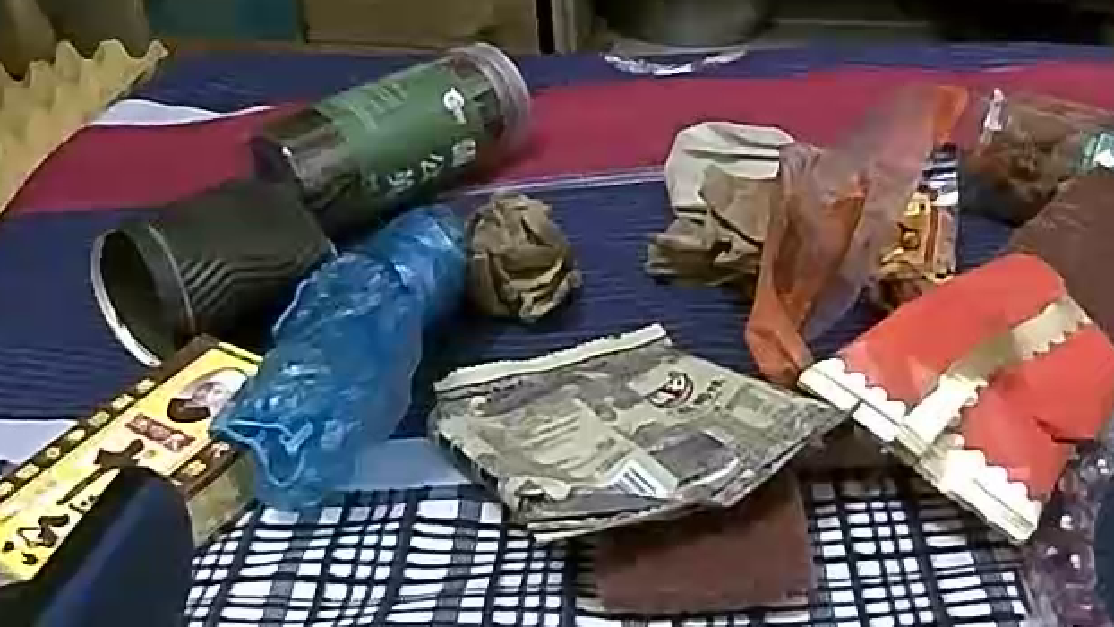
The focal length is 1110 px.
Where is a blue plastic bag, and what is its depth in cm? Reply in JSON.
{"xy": [351, 344], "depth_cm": 33.3}
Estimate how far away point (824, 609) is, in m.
0.275
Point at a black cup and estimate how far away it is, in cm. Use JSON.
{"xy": [208, 264], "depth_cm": 36.9}
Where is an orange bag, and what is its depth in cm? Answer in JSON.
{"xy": [844, 228], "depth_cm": 36.5}
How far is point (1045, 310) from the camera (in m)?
0.332
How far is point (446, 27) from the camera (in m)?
0.862
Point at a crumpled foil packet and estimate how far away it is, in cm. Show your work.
Pixel: (620, 434)
Edge pixels: (470, 467), (794, 392)
Span in pixels = sqrt((794 - 470)^2 + (467 - 392)^2) = 333 px
True span: about 9.6 cm
Distance from the camera = focal length * true span / span in pixels = 1110 * 9.6 / 333 = 32.0 cm
